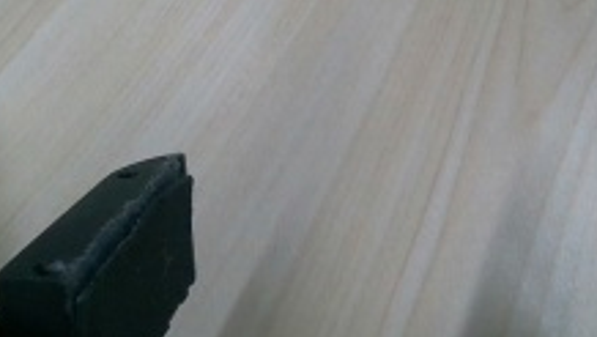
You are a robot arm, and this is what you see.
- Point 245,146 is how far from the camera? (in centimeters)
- Looks like 13.9 cm.
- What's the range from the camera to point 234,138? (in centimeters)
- I'd estimate 14.0 cm.
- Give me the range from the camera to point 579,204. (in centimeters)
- Around 13.1 cm.
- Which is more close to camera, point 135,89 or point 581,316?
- Point 581,316 is closest.
